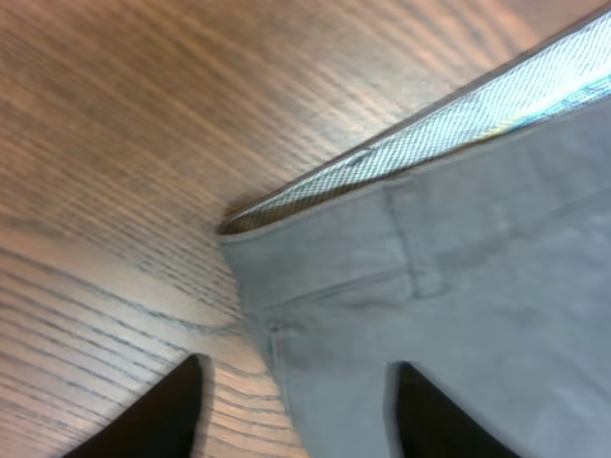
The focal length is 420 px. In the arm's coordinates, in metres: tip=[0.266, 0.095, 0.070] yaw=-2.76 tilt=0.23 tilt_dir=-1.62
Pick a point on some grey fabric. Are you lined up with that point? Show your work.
Grey fabric: pixel (502, 267)
Spot straight below the gripper: (280, 263)
Offset right in the picture: about 0.100 m
Offset up in the picture: about -0.004 m
Picture right, in the arm's axes = (cos(yaw), sin(yaw)) = (cos(-2.76), sin(-2.76)) = (-0.928, -0.372)
Picture up, in the arm's axes = (-sin(yaw), cos(yaw)) = (0.372, -0.928)
Move = offset right * picture right + offset up * picture up = 0.100 * (-0.928, -0.372) + (-0.004) * (0.372, -0.928) = (-0.094, -0.033) m
New position = tip + move = (0.266, 0.095) + (-0.094, -0.033) = (0.172, 0.062) m
Length of the move = sqrt((-0.094)^2 + (-0.033)^2) = 0.100 m
Lined up (within 0.02 m)? 0.100 >= 0.02, so no
